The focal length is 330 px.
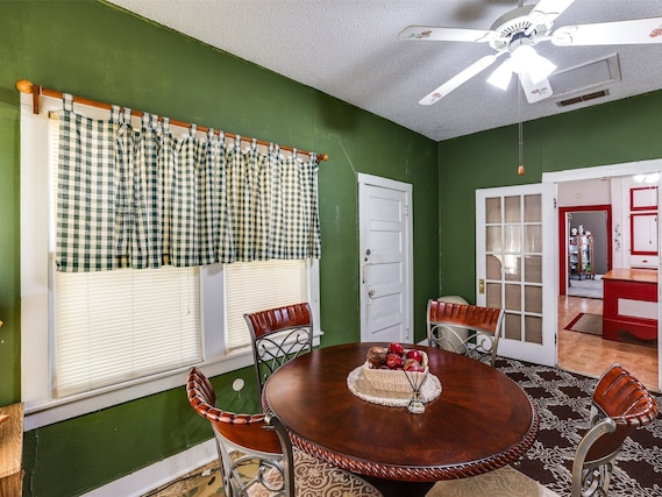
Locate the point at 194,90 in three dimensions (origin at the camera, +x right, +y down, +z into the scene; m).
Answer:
(-0.87, -1.02, 2.15)

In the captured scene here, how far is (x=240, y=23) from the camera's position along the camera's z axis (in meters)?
2.00

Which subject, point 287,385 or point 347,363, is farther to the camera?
point 347,363

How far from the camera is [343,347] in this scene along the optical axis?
6.60 feet

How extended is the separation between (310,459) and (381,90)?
2.87 metres

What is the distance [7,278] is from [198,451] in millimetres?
1429

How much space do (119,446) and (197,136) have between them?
5.98 feet

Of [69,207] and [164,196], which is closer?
[69,207]

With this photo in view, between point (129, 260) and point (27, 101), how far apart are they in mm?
858

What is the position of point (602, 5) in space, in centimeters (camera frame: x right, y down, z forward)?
(147, -132, 179)

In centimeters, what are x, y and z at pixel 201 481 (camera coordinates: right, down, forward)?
(-77, 139, 199)

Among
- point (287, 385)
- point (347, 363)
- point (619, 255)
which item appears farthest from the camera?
point (619, 255)

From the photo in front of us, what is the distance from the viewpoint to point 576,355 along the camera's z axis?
385 cm

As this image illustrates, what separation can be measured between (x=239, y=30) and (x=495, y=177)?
3110 mm

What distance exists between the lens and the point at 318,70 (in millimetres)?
2519

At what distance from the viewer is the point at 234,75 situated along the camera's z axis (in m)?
2.33

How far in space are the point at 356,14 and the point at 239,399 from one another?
8.35 feet

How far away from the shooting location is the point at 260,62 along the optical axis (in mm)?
2417

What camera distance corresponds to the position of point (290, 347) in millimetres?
2489

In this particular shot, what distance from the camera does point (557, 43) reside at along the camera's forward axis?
150cm

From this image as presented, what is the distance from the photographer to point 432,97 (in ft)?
6.65

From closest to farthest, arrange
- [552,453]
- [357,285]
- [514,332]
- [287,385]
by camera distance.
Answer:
[287,385]
[552,453]
[357,285]
[514,332]

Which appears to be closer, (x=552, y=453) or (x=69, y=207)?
(x=69, y=207)
